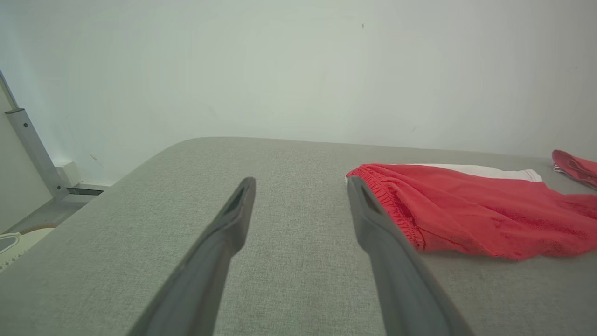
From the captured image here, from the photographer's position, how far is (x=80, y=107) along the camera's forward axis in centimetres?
67.7

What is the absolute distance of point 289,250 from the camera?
239mm

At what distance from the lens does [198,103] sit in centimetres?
64.8

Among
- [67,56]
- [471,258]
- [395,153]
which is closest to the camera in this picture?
[471,258]

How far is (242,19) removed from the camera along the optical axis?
0.55 metres

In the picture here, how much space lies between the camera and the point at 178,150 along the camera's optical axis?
460 mm

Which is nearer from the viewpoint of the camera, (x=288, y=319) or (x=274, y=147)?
(x=288, y=319)

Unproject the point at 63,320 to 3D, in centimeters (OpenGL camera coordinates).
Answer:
(-20.2, -12.3, -17.6)

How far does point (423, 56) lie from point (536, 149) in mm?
460

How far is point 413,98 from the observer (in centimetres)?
60.2

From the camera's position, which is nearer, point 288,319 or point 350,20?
point 288,319

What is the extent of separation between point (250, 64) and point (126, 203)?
1.491 feet

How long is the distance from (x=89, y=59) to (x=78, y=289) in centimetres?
72.0

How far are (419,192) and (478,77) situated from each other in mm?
520

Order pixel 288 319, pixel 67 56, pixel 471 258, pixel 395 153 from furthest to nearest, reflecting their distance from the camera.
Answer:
pixel 67 56, pixel 395 153, pixel 471 258, pixel 288 319

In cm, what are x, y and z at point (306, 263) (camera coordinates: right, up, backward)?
(0.7, -8.8, -22.7)

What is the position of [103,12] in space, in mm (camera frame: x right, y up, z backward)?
(-516, 435, -552)

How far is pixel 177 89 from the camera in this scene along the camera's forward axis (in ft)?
2.08

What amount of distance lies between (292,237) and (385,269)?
18.7cm

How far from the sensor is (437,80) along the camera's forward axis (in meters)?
0.58

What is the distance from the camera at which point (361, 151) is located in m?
0.45

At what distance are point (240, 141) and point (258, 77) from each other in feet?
0.73

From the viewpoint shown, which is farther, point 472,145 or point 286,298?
point 472,145
